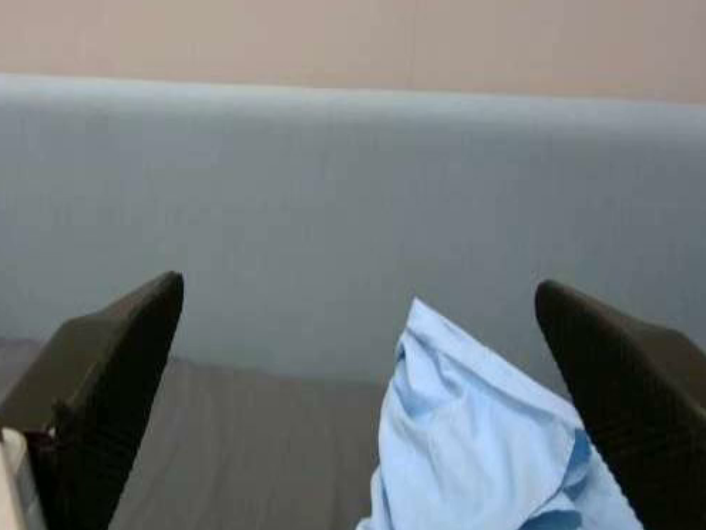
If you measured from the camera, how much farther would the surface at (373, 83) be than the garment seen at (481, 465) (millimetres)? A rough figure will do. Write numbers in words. four hundred twenty millimetres
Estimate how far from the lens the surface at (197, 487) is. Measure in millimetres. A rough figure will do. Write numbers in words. four hundred eighty-three millimetres
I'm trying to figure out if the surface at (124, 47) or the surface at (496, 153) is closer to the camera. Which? the surface at (496, 153)
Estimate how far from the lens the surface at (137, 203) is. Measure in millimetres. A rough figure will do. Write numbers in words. eight hundred millimetres
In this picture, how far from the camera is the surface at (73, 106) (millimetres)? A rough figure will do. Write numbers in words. seven hundred eighty-eight millimetres
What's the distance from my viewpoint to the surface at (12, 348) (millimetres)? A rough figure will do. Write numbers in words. seven hundred thirty-four millimetres
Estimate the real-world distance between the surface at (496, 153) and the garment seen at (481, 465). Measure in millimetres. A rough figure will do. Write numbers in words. four hundred twenty-four millimetres
